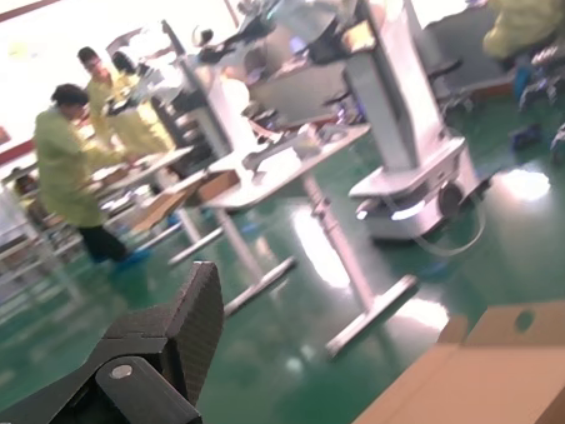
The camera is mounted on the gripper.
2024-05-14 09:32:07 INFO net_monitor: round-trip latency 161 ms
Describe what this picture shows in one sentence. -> A tilted, blurry view of a workspace with a shiny green floor, where people in yellow coats stand near tables and white robots, with part of a black gripper in the foreground.
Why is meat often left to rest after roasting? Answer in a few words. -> To help it keep its juices
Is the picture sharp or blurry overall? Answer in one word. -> Blurry
Looking at this photo, is the point at (429, 26) farther from the camera than the point at (16, 308)? Return a boolean. -> False
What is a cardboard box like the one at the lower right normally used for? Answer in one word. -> Packaging
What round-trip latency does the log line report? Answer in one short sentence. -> The log line reports a round-trip latency of 161 ms.
Where along the depth axis is the point at (466, 131), counting from the camera? No need to be exact. -> 358 cm.
closer to camera: the point located at (479, 412) or the point at (339, 126)? -> The point located at (479, 412).
What's the depth of the point at (333, 176) in this frame? No need to be exact. -> 378 cm.
